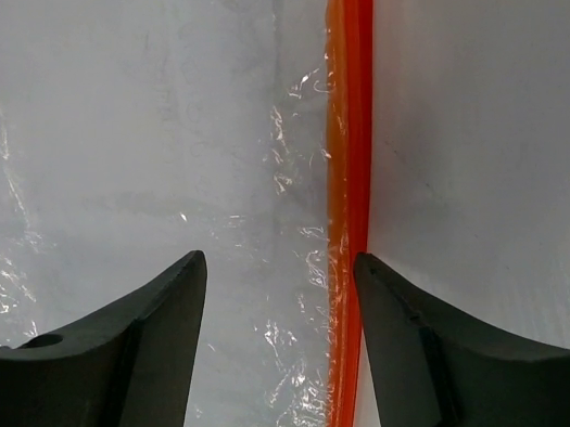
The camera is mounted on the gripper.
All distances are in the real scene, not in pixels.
From the point at 46,339 to the point at 118,76 it is 15 centimetres.
distance from the point at 269,358 to the point at 106,22 is roughly 17 centimetres
Relative to the camera, the point at 106,22 sits at a depth of 19 centimetres.
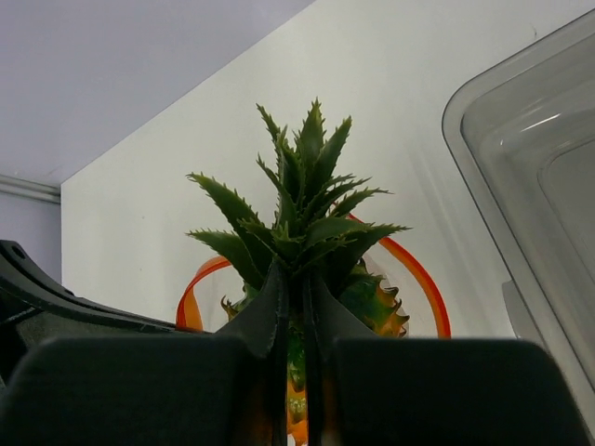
From the point at 34,328 to the point at 521,224 it is 38 centimetres.
distance from the point at 441,246 to the point at 369,305 is roughly 24 centimetres
Relative to the camera, the point at 286,61 sits at a depth of 53 centimetres.
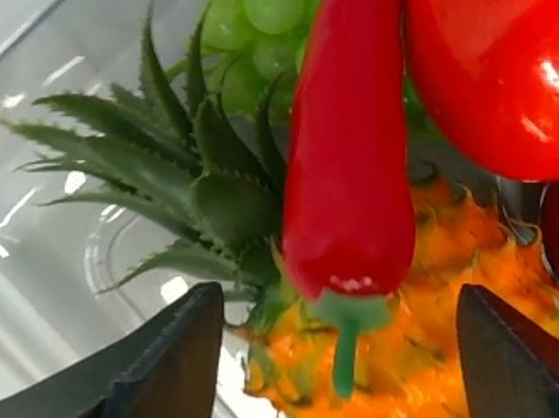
From the point at 67,43 to the point at 339,139 it is 15 centimetres.
distance from the point at 192,55 to the point at 262,299 is roughly 8 centimetres
Relative to the camera, the point at 192,55 sits at a depth of 20 centimetres.
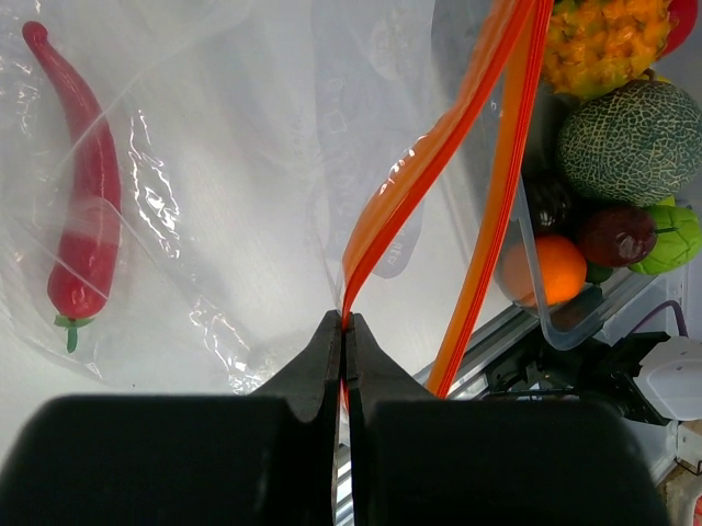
From the point at 208,206 to the point at 207,49 it is 10 centimetres.
distance from the point at 657,435 to the point at 20,218 is roughly 98 centimetres
Relative to the camera, the point at 399,309 sits at a depth of 41 centimetres.
